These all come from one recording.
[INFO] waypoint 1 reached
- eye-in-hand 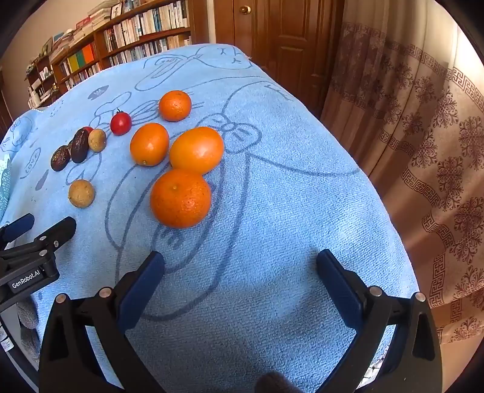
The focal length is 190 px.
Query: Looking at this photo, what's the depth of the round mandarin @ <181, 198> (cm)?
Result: 10.0
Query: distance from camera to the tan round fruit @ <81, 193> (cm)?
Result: 11.7
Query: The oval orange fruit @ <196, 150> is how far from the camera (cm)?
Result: 12.5
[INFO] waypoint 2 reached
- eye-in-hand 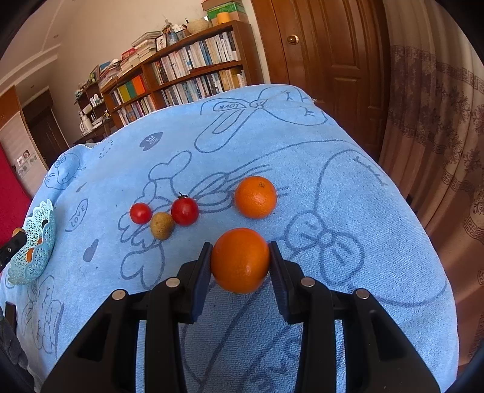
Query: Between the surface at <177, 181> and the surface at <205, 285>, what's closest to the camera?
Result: surface at <205, 285>
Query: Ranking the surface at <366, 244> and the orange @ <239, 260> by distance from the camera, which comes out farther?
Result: surface at <366, 244>
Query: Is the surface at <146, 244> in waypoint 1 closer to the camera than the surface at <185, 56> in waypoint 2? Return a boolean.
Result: true
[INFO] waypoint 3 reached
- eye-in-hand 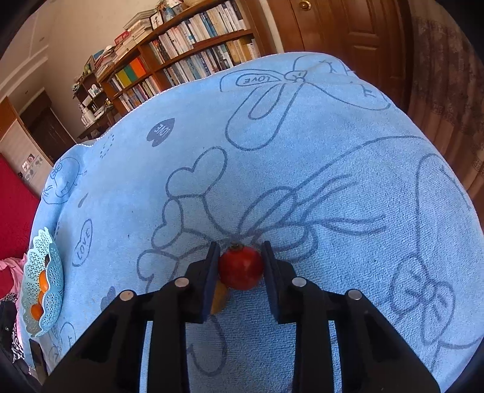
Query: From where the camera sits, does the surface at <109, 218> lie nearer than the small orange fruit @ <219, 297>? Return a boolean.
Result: false
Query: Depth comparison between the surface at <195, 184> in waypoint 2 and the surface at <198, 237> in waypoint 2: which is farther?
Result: surface at <195, 184> in waypoint 2
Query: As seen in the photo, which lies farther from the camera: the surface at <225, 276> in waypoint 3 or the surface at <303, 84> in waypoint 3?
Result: surface at <303, 84> in waypoint 3
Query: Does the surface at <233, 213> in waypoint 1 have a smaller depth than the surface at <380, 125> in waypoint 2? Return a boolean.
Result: true
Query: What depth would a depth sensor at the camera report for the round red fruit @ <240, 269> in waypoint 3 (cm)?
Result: 10.5
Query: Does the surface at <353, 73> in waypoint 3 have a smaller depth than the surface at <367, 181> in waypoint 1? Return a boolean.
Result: false
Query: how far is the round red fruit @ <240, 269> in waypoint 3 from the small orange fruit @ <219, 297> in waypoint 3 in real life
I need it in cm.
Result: 2.7
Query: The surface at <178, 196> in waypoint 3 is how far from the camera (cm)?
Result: 18.4
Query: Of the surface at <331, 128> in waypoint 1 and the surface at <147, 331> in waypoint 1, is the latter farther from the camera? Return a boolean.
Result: false
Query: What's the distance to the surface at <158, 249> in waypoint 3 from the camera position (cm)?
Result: 15.8
